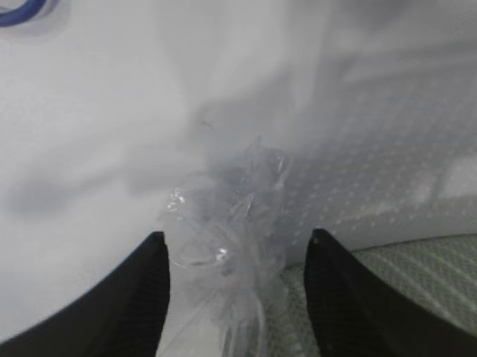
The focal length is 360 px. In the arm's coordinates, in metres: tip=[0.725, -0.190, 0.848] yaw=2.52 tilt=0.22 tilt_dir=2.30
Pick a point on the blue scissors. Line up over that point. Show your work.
Blue scissors: pixel (16, 16)
Where the gripper would land: (212, 176)
Offset right in the image ≈ -0.063 m
Offset up in the image ≈ 0.066 m
Image right, in the arm's axes = (cos(yaw), sin(yaw)) = (cos(2.52), sin(2.52)) = (-0.813, 0.582)
Image up, in the arm's axes = (-sin(yaw), cos(yaw)) = (-0.582, -0.813)
Move = offset right × image right + offset up × image up = -0.063 × (-0.813, 0.582) + 0.066 × (-0.582, -0.813) = (0.013, -0.090) m
Goal = tip + move = (0.725, -0.190) + (0.013, -0.090) = (0.738, -0.280) m
Distance to move = √(0.013² + (-0.090)²) = 0.091 m
Lined up before the move (within 0.02 m)? 0.091 ≥ 0.02, so no
